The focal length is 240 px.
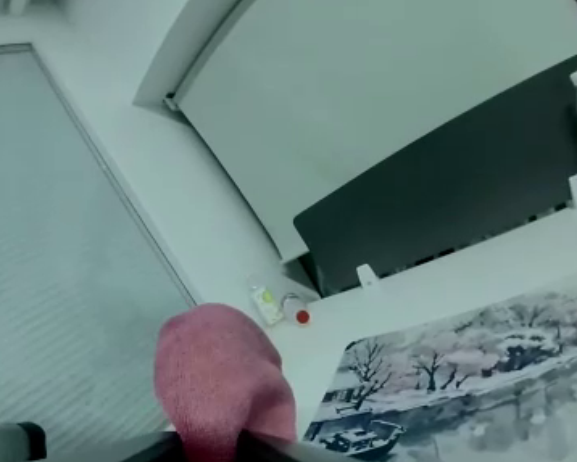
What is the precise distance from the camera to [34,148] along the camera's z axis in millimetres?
487

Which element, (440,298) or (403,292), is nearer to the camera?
(440,298)

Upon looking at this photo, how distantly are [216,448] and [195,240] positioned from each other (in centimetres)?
72.1

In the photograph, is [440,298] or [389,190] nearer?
[440,298]

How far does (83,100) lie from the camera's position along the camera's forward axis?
67.3cm

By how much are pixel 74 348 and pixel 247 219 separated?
0.762 metres

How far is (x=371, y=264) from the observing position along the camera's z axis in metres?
0.641

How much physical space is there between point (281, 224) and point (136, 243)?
1.674ft

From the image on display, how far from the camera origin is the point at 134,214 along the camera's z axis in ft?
2.099

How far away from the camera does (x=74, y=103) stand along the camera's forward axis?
0.643 meters

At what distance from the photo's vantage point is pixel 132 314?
487 millimetres

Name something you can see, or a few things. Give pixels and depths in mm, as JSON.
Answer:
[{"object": "cloth", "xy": [216, 366], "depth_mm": 89}]

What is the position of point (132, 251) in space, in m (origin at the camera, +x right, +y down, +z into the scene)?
(-0.415, 0.037, 0.577)

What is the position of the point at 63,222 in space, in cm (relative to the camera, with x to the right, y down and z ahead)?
(-55.0, -6.2, 46.3)

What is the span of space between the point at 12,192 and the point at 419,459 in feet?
2.958

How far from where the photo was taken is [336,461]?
0.054 meters

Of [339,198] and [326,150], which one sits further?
[326,150]

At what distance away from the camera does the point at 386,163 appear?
0.571 m
